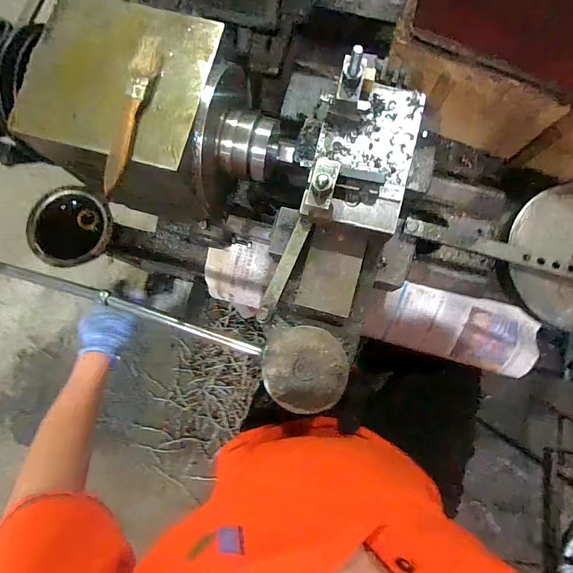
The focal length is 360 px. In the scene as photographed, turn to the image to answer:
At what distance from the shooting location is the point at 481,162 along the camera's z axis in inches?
24.30

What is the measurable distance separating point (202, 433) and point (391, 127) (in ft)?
3.829

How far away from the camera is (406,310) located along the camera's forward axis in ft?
1.869

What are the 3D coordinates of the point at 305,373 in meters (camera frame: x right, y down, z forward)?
(0.022, 0.102, 0.425)

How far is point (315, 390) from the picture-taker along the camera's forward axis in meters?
0.420

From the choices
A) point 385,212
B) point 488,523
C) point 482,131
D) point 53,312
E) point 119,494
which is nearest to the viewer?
point 385,212

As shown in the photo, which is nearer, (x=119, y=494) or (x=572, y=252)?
(x=572, y=252)

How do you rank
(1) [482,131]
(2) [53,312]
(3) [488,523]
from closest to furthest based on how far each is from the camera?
(1) [482,131] < (3) [488,523] < (2) [53,312]

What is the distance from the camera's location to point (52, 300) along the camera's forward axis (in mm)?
1355

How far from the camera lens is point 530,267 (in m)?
0.450

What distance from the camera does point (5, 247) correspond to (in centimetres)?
53.7

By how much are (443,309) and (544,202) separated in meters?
0.194

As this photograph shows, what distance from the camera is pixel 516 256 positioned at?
446 mm

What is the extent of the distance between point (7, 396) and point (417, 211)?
147.3 cm

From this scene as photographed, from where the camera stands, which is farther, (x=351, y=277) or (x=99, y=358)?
(x=99, y=358)

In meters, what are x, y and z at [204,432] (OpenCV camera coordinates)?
(-0.285, 0.510, 1.263)

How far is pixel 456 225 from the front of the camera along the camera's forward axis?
512mm

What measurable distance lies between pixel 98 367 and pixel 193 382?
32.73 inches

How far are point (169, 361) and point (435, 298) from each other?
1017 mm

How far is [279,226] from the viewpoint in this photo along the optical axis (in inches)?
19.08

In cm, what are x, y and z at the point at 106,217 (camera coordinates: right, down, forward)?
(-29.6, -11.3, 59.4)

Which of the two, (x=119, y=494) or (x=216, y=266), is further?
(x=119, y=494)

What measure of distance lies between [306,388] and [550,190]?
407mm
